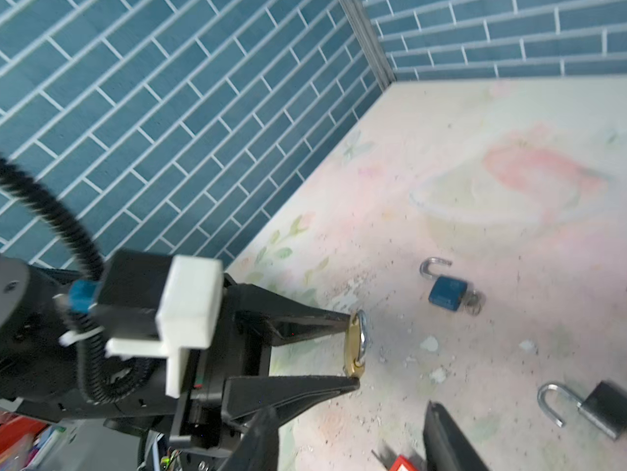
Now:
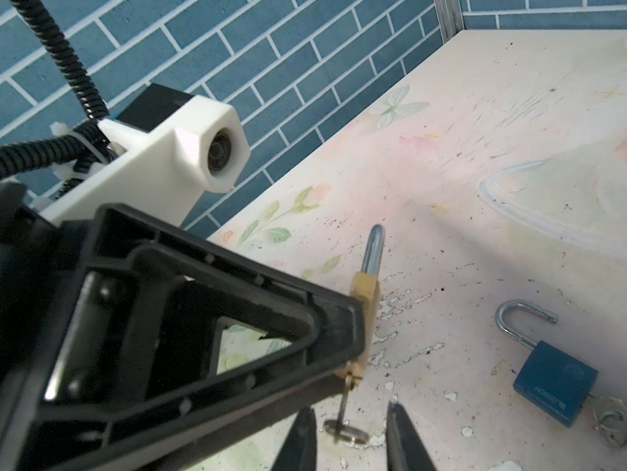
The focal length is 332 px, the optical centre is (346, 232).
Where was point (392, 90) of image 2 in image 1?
[349, 135]
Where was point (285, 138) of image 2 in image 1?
[275, 182]
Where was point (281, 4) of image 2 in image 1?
[260, 91]
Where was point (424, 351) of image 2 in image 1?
[384, 298]
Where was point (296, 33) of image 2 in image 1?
[273, 108]
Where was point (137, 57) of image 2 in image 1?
[166, 147]
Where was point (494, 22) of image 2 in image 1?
[414, 74]
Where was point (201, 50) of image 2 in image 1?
[209, 133]
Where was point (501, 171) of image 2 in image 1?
[421, 184]
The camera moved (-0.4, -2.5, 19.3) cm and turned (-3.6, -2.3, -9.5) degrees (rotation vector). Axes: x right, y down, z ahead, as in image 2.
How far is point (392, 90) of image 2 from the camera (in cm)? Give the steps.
Same point in image 1: (349, 135)
Lens distortion: small, but non-square pixels can throw off triangulation
Depth by eye ≈ 59.1 cm
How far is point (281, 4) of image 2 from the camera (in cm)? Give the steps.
Same point in image 1: (260, 91)
Lens distortion: small, but non-square pixels can throw off triangulation
Depth by eye ≈ 52.2 cm
